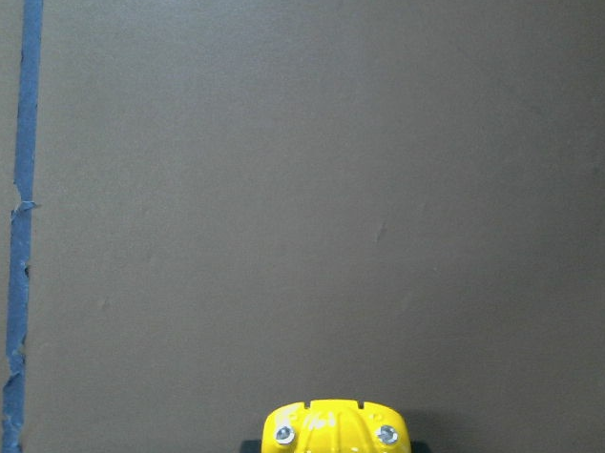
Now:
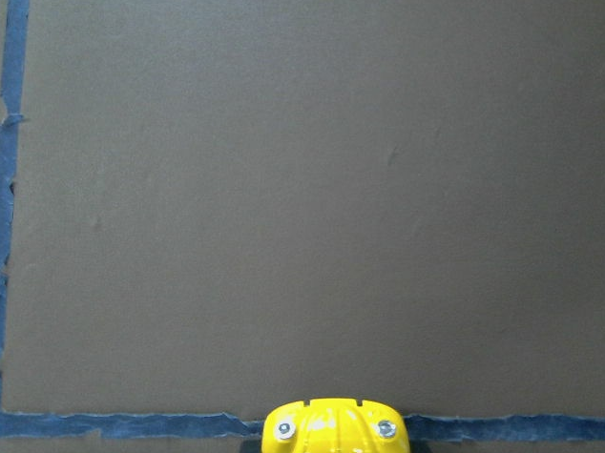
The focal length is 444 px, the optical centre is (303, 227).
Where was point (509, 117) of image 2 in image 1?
[495, 190]
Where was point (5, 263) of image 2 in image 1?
[22, 343]
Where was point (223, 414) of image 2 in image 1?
out of view
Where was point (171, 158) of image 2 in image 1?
[171, 239]
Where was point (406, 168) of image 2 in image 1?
[395, 243]
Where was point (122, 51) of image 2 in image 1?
[124, 138]
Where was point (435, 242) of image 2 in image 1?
[426, 317]
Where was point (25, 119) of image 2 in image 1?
[37, 206]
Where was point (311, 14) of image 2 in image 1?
[300, 95]
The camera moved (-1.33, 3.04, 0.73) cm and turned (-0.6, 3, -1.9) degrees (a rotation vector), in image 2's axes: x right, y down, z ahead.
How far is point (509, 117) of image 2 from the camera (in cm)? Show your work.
Same point in image 1: (495, 190)
Lens distortion: small
Without the rotation = (495, 190) rotated by (0.6, -3, 1.9) degrees = (469, 192)
Disparity in y = 192 − 117 = 75 px
Pixels from centre = 192 − 227 = -35 px
Depth = (focal length × move down − pixels from centre × move ahead) ÷ disparity = (444 × 3.04 − (-35) × 0.73) ÷ 75 = (1349.76 − (-25.55)) ÷ 75 = 1375.31 ÷ 75 = 18.3 cm
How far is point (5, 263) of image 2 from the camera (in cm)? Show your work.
Same point in image 1: (22, 343)
Lens distortion: small
Without the rotation = (22, 343) rotated by (0.6, -3, 1.9) degrees = (-15, 332)
Disparity in y = 332 − 263 = 69 px
Pixels from centre = 332 − 227 = 105 px
Depth = (focal length × move down − pixels from centre × move ahead) ÷ disparity = (444 × 3.04 − 105 × 0.73) ÷ 69 = (1349.76 − 76.65) ÷ 69 = 1273.11 ÷ 69 = 18.5 cm
